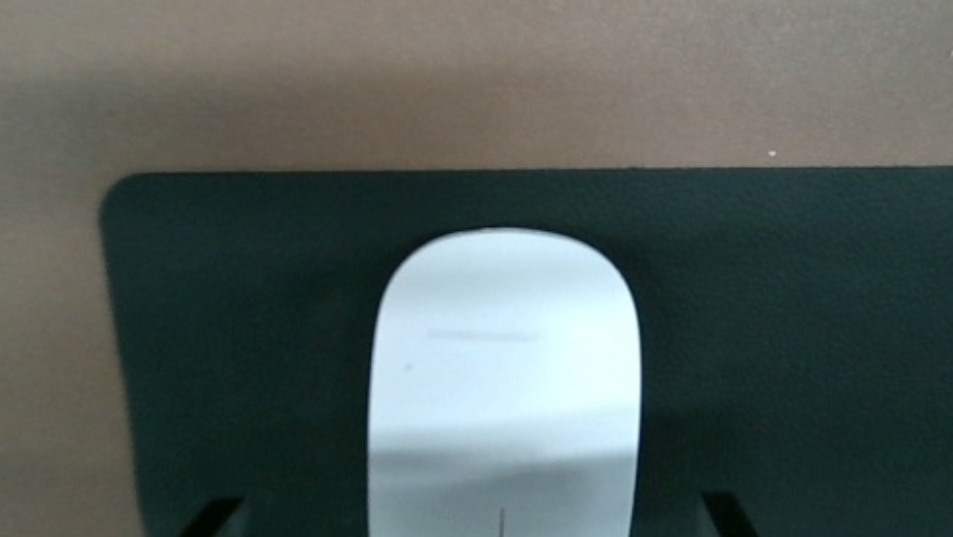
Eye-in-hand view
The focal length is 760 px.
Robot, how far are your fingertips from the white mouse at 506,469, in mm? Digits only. 10
